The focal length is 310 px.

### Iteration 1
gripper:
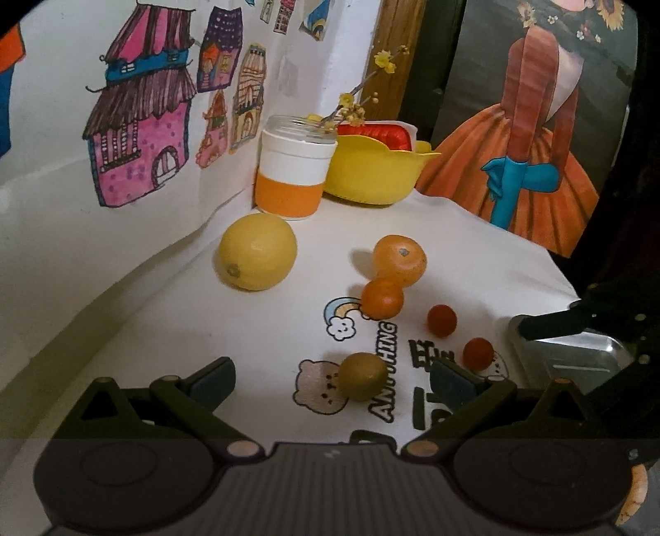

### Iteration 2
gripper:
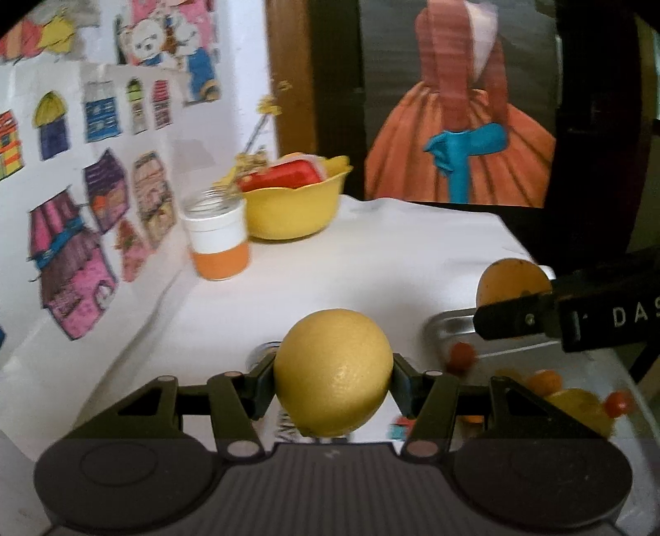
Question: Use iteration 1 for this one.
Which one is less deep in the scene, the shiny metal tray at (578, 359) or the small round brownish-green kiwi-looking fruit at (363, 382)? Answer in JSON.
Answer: {"value": "small round brownish-green kiwi-looking fruit"}

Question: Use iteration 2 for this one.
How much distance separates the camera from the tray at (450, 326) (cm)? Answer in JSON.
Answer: {"value_cm": 28.4}

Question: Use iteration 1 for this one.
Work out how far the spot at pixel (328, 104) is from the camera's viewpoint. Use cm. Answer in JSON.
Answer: {"value_cm": 50.3}

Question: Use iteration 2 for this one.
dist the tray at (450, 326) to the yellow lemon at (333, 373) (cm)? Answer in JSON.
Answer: {"value_cm": 20.6}

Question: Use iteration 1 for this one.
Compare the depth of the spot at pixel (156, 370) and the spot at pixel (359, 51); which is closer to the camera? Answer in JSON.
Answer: {"value": "spot at pixel (156, 370)"}

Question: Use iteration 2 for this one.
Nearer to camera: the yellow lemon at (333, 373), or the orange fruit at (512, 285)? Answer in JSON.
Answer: {"value": "yellow lemon"}

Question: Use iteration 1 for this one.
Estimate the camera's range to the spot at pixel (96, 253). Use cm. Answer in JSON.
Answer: {"value_cm": 12.1}

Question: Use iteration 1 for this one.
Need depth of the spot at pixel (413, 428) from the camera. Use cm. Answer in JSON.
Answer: {"value_cm": 15.5}

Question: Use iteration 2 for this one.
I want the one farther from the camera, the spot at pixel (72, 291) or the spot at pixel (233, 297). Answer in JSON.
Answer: {"value": "spot at pixel (233, 297)"}

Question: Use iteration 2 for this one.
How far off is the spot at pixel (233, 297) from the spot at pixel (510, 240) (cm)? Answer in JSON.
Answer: {"value_cm": 43.7}

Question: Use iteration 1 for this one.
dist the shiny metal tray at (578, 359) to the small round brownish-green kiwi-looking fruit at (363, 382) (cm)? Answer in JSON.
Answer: {"value_cm": 24.7}

